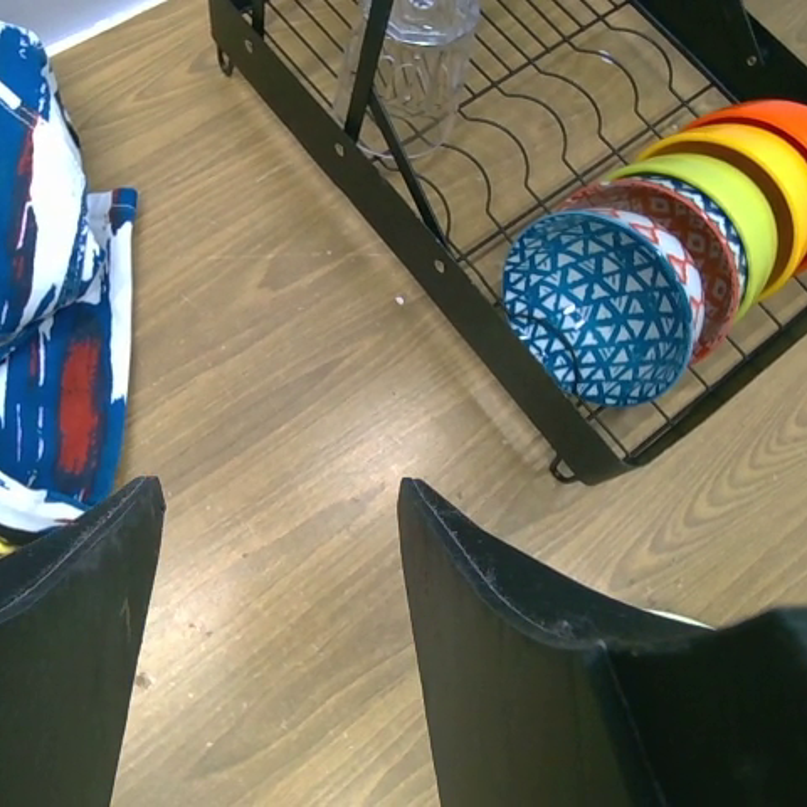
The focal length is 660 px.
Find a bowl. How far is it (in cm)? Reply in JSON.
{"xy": [596, 298], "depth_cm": 37.7}
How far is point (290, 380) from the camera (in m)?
0.417
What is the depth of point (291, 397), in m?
0.414
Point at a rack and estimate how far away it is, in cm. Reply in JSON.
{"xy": [577, 83], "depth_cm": 46.6}
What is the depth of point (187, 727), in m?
0.360
